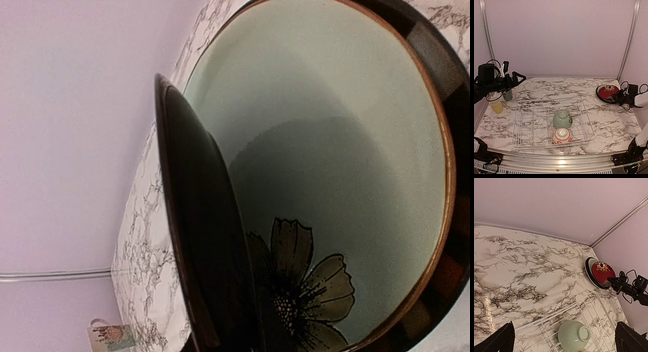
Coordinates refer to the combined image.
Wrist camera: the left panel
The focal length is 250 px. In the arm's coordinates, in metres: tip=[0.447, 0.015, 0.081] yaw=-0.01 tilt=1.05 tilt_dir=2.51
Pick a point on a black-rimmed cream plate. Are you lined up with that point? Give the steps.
Black-rimmed cream plate: at (353, 162)
Spot straight below the gripper: (294, 281)
Offset right in the picture ≈ 0.033 m
Offset up in the picture ≈ 0.055 m
Picture right, in the arm's axes = (cos(yaw), sin(yaw)) = (cos(-0.01), sin(-0.01)) = (1.000, -0.010)
Picture up, in the arm's axes = (-sin(yaw), cos(yaw)) = (0.010, 1.000)
Move = offset right × picture right + offset up × picture up = 0.033 × (1.000, -0.010) + 0.055 × (0.010, 1.000) = (0.034, 0.055) m
Goal = tip + move = (0.447, 0.015) + (0.034, 0.055) = (0.481, 0.070) m
Distance to move = √(0.034² + 0.055²) = 0.065 m
Lined up (within 0.02 m)? 0.065 ≥ 0.02, so no
